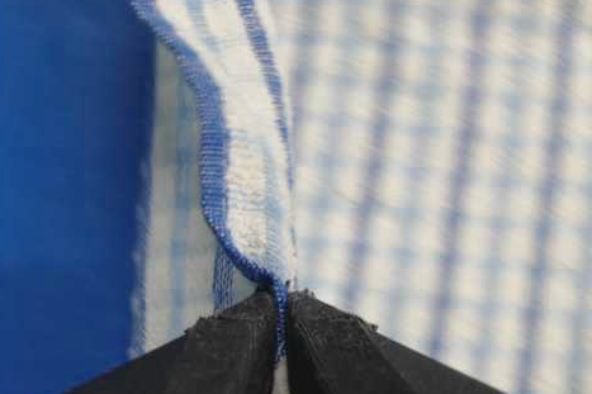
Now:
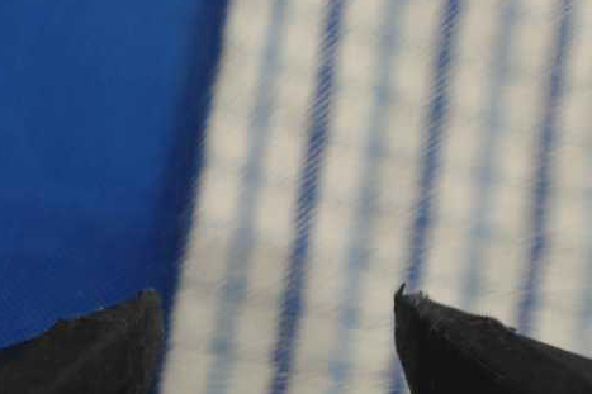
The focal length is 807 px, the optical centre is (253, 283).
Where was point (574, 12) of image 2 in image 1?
[566, 145]
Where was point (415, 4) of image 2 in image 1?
[438, 153]
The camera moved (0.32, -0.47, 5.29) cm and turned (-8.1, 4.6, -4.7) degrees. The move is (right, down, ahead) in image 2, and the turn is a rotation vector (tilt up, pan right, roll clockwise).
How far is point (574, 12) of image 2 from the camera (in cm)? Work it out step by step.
Match in image 1: (566, 145)
Lens distortion: small
Corrected for the turn = (566, 145) rotated by (8.1, -4.6, 4.7) degrees = (517, 54)
Disparity in x = 517 - 574 = -57 px
Pixels from centre = 517 - 253 = 264 px
Depth = (focal length * move right - pixels from centre * move ahead) / disparity = (807 * 0.32 - 264 * 5.29) / (-57) = (258.24 - 1396.56) / (-57) = -1138.32 / (-57) = 20.0 cm
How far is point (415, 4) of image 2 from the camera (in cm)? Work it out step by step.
Match in image 1: (438, 153)
Lens distortion: small
Corrected for the turn = (438, 153) rotated by (8.1, -4.6, 4.7) degrees = (391, 49)
Disparity in y = 49 - 4 = 45 px
Pixels from centre = 49 - 283 = -234 px
Depth = (focal length * move down - pixels from centre * move ahead) / disparity = (807 * (-0.47) - (-234) * 5.29) / 45 = (-379.29 - (-1237.86)) / 45 = 858.57 / 45 = 19.1 cm
